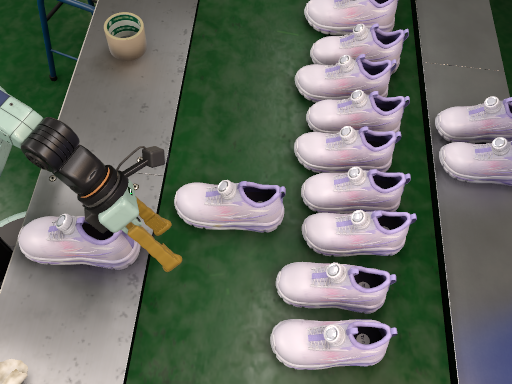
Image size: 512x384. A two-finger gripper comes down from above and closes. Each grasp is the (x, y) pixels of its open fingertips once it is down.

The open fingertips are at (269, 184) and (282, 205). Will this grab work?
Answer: No

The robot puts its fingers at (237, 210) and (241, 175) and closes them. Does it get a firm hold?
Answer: Yes

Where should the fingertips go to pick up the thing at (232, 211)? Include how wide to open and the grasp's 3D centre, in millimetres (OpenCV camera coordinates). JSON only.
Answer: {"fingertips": [[262, 194], [289, 195]], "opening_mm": 50, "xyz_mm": [37, 6, 922]}

